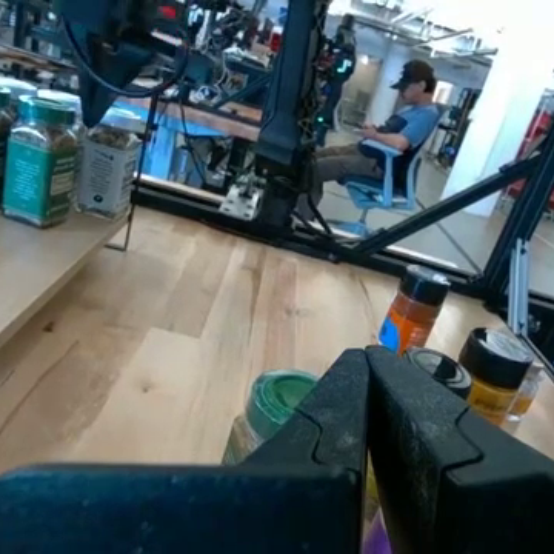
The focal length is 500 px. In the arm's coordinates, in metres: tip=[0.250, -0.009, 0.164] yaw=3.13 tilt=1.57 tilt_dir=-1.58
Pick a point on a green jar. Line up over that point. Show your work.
Green jar: pixel (42, 151)
Where the gripper would land: below the image
Gap right in the image ≈ -0.236 m
Gap up in the image ≈ 0.330 m
Image right, in the arm's axes = (cos(yaw), sin(yaw)) = (cos(3.13), sin(3.13)) = (-1.000, 0.012)
Image up, in the arm's axes = (-sin(yaw), cos(yaw)) = (-0.012, -1.000)
Move = gap right * image right + gap up * image up = -0.236 * (-1.000, 0.012) + 0.330 * (-0.012, -1.000) = (0.232, -0.333) m
New position = tip + move = (0.250, -0.009) + (0.232, -0.333) = (0.482, -0.342) m
Length of the move = sqrt(0.232^2 + (-0.333)^2) = 0.406 m
Lined up already (within 0.02 m)? 0.406 >= 0.02, so no
